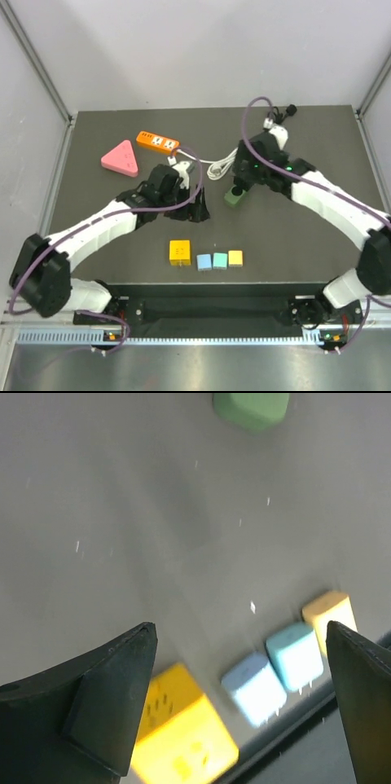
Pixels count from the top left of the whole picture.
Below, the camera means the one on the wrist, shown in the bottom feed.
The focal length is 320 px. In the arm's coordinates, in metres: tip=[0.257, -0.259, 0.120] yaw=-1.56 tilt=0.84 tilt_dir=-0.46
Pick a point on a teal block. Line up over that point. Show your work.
Teal block: at (296, 654)
Spot straight below the gripper: (178, 595)
Gap right in the image ≈ 0.095 m
Gap up in the image ≈ -0.055 m
Image right, in the arm's axes = (cos(yaw), sin(yaw)) = (cos(-1.56), sin(-1.56)) = (0.011, -1.000)
Image up, in the arm's axes = (-sin(yaw), cos(yaw)) = (1.000, 0.011)
Move = gap right × image right + gap up × image up = 0.095 × (0.011, -1.000) + (-0.055) × (1.000, 0.011) = (-0.054, -0.096) m
New position = tip + move = (0.257, -0.259) + (-0.054, -0.096) = (0.203, -0.355) m
Length of the move = √((-0.054)² + (-0.096)²) = 0.110 m
Lined up before moving (within 0.02 m)? 0.110 ≥ 0.02, so no
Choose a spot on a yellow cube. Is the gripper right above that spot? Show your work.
Yellow cube: at (183, 735)
Spot straight below the gripper: (178, 595)
Gap right in the image ≈ -0.015 m
Gap up in the image ≈ -0.081 m
Image right, in the arm's axes = (cos(yaw), sin(yaw)) = (cos(-1.56), sin(-1.56)) = (0.011, -1.000)
Image up, in the arm's axes = (-sin(yaw), cos(yaw)) = (1.000, 0.011)
Move = gap right × image right + gap up × image up = -0.015 × (0.011, -1.000) + (-0.081) × (1.000, 0.011) = (-0.081, 0.014) m
New position = tip + move = (0.257, -0.259) + (-0.081, 0.014) = (0.176, -0.245) m
Length of the move = √((-0.081)² + 0.014²) = 0.082 m
Lined up (within 0.02 m)? 0.082 ≥ 0.02, so no
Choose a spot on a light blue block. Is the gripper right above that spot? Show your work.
Light blue block: at (254, 688)
Spot straight below the gripper: (178, 595)
Gap right in the image ≈ 0.054 m
Gap up in the image ≈ -0.078 m
Image right, in the arm's axes = (cos(yaw), sin(yaw)) = (cos(-1.56), sin(-1.56)) = (0.011, -1.000)
Image up, in the arm's axes = (-sin(yaw), cos(yaw)) = (1.000, 0.011)
Move = gap right × image right + gap up × image up = 0.054 × (0.011, -1.000) + (-0.078) × (1.000, 0.011) = (-0.077, -0.055) m
New position = tip + move = (0.257, -0.259) + (-0.077, -0.055) = (0.180, -0.314) m
Length of the move = √((-0.077)² + (-0.055)²) = 0.095 m
Lined up (within 0.02 m)? 0.095 ≥ 0.02, so no
